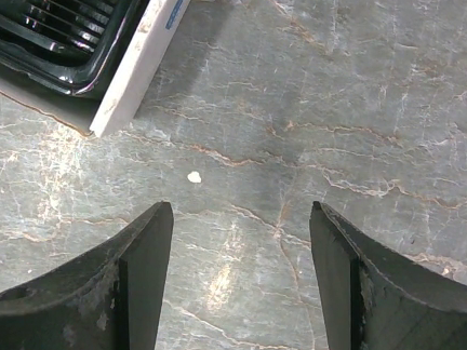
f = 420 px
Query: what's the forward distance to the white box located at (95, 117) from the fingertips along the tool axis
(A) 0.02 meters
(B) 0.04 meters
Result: (B) 0.04 meters
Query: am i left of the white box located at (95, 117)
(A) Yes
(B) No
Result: (B) No
